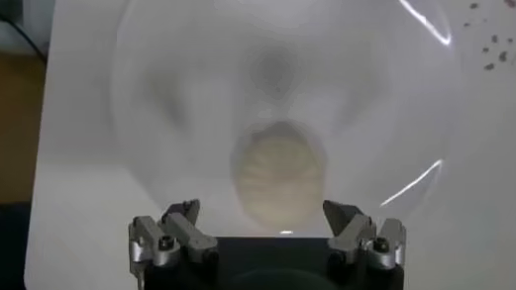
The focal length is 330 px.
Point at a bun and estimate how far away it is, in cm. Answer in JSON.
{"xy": [276, 174], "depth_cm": 31.1}
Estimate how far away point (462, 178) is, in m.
0.334
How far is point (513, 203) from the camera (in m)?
0.340
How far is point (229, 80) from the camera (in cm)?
30.5
